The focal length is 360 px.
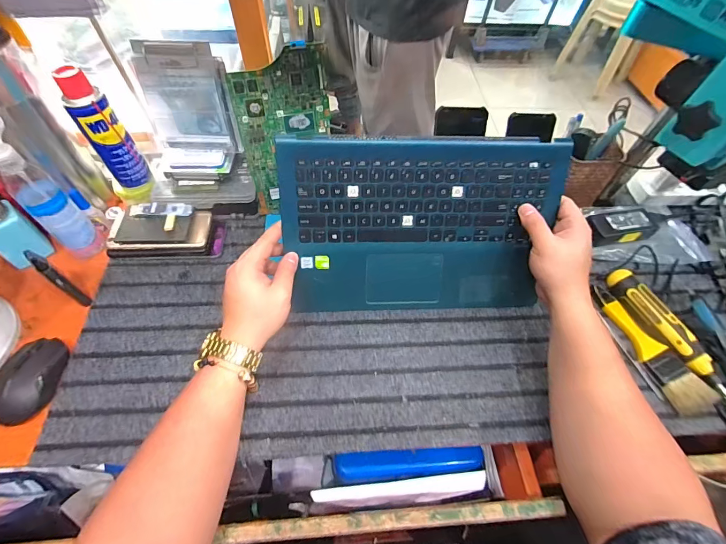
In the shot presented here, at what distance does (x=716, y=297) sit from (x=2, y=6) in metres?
1.015

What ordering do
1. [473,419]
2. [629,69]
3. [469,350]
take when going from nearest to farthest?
1. [473,419]
2. [469,350]
3. [629,69]

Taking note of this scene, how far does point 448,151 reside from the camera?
43.8 cm

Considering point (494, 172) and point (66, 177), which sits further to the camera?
point (66, 177)

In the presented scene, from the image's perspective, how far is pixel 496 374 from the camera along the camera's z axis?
478 millimetres

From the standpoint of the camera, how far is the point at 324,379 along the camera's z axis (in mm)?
465

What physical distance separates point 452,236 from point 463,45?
2482 mm

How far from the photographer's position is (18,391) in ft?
1.367

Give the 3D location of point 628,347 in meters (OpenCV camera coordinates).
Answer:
(0.369, 0.105, 0.501)

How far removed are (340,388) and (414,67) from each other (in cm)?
92.5

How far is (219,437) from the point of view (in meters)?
0.366

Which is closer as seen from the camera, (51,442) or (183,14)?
(51,442)

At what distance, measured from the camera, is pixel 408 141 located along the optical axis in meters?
0.433

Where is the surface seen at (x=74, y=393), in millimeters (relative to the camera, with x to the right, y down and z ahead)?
(-353, 149, 441)

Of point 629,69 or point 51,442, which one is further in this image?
point 629,69

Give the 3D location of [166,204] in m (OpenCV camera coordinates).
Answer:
(-0.302, -0.104, 0.555)

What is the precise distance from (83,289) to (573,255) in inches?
26.44

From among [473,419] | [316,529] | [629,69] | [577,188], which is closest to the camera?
[316,529]

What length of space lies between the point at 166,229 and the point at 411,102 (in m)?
0.849

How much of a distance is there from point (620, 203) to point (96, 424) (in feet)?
2.879

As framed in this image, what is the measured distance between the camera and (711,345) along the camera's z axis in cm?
50.5

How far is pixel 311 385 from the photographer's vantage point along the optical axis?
1.510 feet

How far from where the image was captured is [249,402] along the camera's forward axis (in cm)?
44.3
